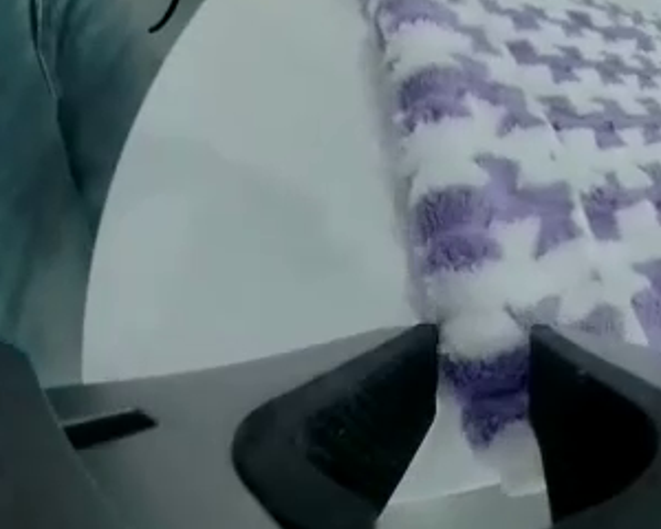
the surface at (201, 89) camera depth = 159 mm
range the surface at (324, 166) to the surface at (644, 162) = 178 mm
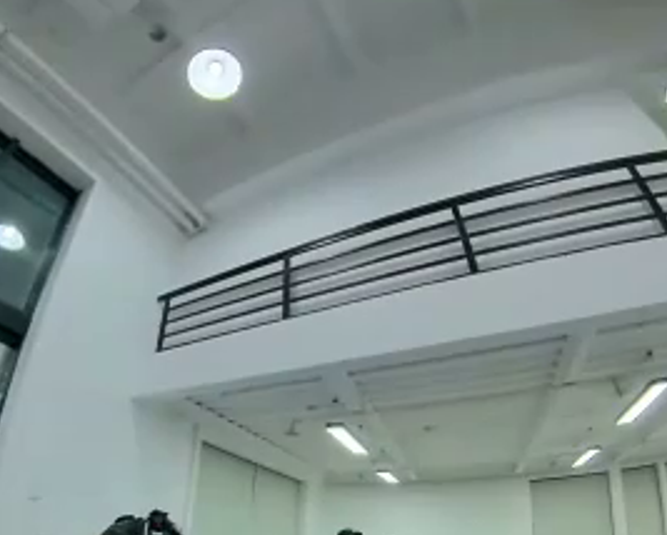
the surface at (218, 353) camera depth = 3262 mm
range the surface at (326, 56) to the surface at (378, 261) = 2777 mm
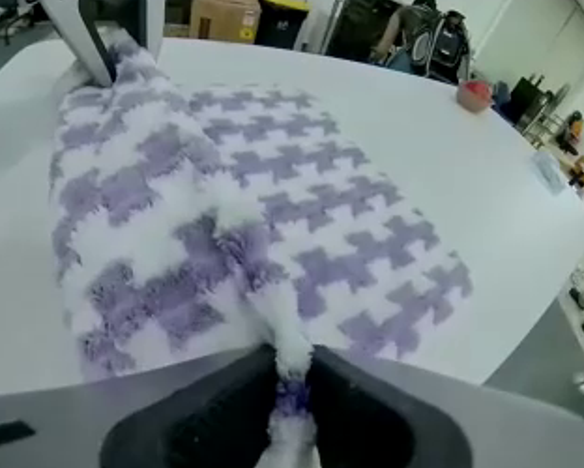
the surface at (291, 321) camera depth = 112 mm
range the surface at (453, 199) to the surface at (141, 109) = 347 mm
